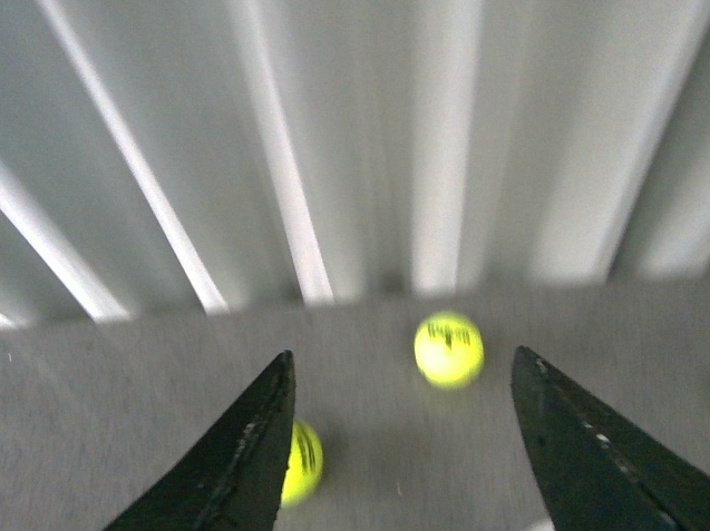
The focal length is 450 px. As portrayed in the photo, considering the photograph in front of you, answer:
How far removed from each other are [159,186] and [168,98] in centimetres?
8.6

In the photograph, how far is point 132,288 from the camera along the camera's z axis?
56.4 cm

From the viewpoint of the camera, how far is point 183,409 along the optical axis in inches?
18.82

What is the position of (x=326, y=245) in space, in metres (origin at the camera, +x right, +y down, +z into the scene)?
(-0.032, -0.022, 0.494)

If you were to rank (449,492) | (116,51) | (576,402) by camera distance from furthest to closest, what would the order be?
(449,492), (116,51), (576,402)

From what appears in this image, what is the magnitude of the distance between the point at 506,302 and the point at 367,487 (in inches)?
11.46

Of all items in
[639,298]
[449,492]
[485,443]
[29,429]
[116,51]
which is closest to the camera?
[116,51]

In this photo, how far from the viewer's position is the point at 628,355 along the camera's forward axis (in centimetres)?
50.0

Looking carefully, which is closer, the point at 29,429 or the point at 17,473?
the point at 17,473

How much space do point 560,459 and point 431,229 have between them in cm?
40.9

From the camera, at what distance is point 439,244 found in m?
0.491

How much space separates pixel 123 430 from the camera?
46.2 cm

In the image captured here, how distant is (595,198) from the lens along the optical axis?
1.495 ft

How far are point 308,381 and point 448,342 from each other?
0.532ft

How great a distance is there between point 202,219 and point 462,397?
0.334m

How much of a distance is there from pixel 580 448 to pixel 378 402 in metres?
0.413

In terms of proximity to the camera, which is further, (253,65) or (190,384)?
(190,384)

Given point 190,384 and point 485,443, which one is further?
point 190,384

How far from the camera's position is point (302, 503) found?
397mm

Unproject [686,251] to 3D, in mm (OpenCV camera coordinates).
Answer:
(378, -16, 505)

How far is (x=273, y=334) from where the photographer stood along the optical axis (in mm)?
552

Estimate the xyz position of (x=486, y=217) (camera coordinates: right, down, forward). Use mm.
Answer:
(141, -51, 477)

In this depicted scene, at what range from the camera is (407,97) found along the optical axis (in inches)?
15.42
